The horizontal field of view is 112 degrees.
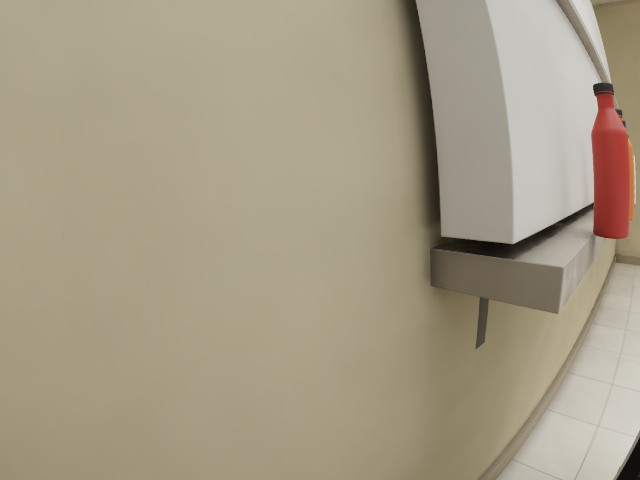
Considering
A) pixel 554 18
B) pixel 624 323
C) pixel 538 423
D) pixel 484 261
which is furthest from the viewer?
pixel 624 323

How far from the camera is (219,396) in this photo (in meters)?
0.251

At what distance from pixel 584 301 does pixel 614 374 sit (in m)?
0.416

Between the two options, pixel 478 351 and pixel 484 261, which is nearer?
pixel 484 261

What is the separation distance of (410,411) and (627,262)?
12.112 ft

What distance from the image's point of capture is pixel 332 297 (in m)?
0.310

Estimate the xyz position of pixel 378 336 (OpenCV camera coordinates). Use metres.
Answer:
(0.066, 0.108, 0.354)

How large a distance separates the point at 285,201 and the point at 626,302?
272.9 centimetres

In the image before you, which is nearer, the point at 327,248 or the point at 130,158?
the point at 130,158

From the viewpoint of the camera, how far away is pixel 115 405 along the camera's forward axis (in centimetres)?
19.9

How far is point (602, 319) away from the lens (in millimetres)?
1540

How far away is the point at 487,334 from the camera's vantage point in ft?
1.734

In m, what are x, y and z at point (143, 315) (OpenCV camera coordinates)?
(-0.129, 0.055, 0.212)

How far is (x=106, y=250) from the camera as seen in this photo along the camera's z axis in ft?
0.635

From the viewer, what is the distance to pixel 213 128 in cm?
23.0

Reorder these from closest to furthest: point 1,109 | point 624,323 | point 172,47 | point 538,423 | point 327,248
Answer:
point 1,109 → point 172,47 → point 327,248 → point 538,423 → point 624,323

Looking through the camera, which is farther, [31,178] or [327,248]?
[327,248]

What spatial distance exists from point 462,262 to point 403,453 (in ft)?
1.029

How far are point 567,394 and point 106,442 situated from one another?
1.583 metres

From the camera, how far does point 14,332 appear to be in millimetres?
153

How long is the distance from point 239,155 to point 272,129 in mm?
37

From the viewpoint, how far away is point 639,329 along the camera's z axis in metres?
1.285

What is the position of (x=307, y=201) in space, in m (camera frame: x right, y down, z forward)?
(-0.011, -0.033, 0.284)
